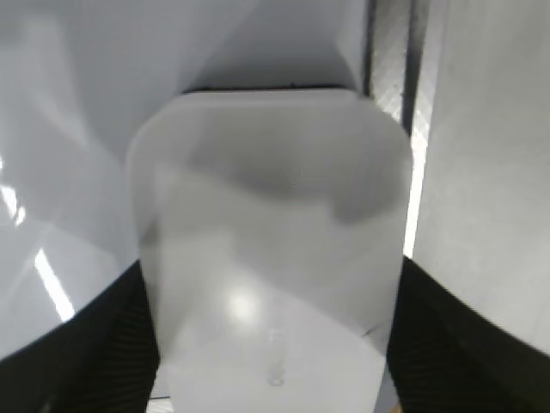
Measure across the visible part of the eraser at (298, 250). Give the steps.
Actual span ≈ 5.9 cm
Endpoints: (140, 250), (402, 250)
Apparent span = 402 - 140 = 262 px
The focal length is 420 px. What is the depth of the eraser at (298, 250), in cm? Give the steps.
Distance = focal length * actual span / apparent span = 420 * 5.9 / 262 = 9.5 cm
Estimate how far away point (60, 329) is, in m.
0.081
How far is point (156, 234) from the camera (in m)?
0.093
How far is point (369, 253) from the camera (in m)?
0.096
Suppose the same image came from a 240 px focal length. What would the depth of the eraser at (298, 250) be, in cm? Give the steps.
Distance = focal length * actual span / apparent span = 240 * 5.9 / 262 = 5.4 cm
